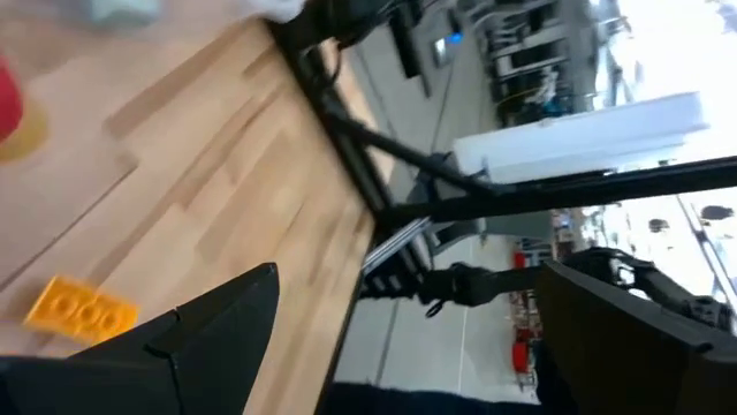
Is the orange block positioned to the left or right of the gripper in this frame?

left

In gripper-forward terms, how far away is the orange block from the tips?

4.5 inches

